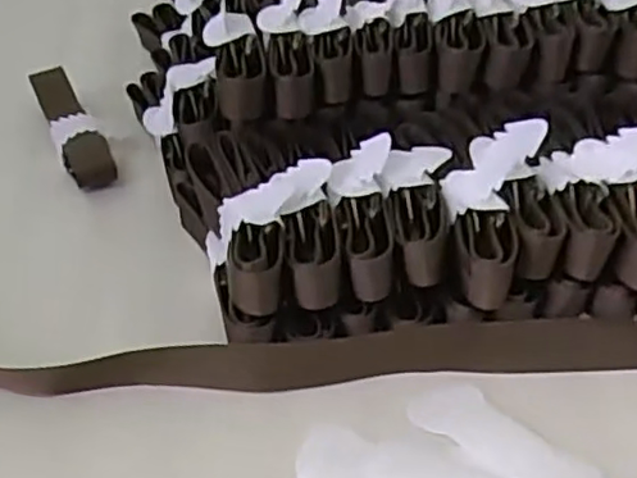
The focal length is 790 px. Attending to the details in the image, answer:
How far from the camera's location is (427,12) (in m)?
0.699

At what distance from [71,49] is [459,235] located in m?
0.572

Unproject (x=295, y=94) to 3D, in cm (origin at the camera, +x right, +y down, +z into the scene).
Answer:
(-2.0, -11.6, 64.3)

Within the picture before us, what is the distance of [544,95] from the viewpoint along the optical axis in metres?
0.691

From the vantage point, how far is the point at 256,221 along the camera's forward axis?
0.525m

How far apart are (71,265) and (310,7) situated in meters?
0.307

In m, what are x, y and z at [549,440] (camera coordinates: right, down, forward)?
(0.139, 0.123, 0.491)

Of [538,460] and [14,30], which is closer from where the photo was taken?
[538,460]

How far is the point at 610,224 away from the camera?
1.763 feet

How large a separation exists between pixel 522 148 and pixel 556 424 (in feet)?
0.636

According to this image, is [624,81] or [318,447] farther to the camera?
[624,81]

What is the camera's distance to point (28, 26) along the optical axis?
3.103 feet

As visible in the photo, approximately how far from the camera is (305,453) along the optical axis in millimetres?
472

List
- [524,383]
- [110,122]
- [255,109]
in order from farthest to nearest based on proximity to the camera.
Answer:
[110,122] → [255,109] → [524,383]

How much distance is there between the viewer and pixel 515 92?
0.687 metres

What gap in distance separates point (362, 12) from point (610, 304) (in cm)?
32.0

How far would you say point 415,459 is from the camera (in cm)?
47.1

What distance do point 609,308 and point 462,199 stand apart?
0.130 metres

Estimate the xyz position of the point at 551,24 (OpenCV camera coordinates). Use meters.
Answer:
(0.190, -0.175, 0.686)

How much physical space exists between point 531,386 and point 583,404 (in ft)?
0.109

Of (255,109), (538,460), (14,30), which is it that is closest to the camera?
(538,460)

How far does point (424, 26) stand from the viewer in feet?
2.268

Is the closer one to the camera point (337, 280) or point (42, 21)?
point (337, 280)
